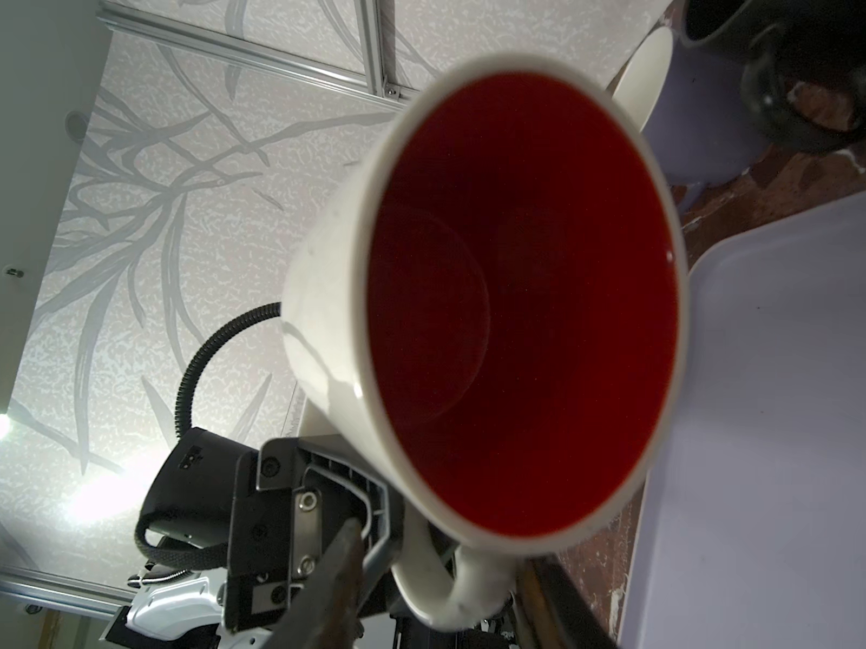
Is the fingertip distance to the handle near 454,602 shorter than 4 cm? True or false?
True.
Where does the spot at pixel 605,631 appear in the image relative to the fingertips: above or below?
Below.
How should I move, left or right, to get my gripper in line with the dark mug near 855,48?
Right.
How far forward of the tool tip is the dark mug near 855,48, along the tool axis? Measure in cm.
14.2 cm.
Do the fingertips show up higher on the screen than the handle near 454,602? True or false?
True.
